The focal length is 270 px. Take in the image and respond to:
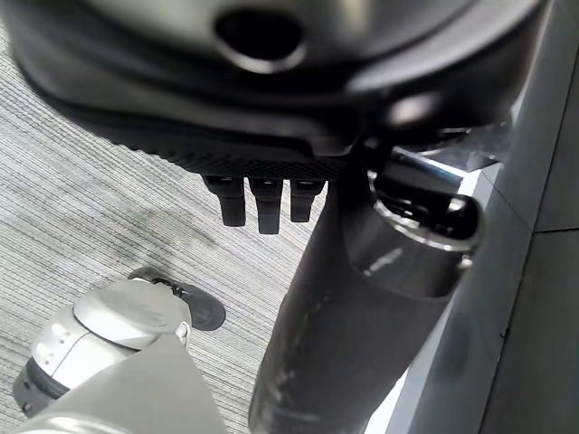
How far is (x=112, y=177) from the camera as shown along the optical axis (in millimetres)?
514

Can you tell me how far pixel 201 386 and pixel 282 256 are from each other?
483 mm

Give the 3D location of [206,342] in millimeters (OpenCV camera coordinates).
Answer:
(-205, 242, 580)

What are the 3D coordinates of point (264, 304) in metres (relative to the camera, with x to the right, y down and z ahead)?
(-0.092, 0.179, 0.639)

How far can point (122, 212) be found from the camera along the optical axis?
51.9 cm

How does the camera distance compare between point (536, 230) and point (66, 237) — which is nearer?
point (66, 237)

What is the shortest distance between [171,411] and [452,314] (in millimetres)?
726

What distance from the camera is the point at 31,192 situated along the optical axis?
463 mm

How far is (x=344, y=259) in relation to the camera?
0.063m

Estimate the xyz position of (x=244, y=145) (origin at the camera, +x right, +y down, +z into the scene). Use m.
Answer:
(-0.013, -0.018, 0.059)

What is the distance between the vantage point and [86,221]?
49.5 centimetres

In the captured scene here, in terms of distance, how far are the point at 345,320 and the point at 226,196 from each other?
98 mm

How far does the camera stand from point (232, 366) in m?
0.603

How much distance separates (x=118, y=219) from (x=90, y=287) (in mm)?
131

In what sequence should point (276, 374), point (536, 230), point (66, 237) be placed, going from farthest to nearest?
point (536, 230) > point (66, 237) > point (276, 374)

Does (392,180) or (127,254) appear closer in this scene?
(392,180)

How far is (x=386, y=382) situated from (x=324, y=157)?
0.195ft

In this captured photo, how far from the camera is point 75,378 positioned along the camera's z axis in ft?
0.642

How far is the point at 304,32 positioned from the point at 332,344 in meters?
0.066

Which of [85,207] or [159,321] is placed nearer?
[159,321]

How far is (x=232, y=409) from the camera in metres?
0.600

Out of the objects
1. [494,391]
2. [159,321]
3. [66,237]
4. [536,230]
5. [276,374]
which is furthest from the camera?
[536,230]

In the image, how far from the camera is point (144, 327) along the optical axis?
0.737 ft
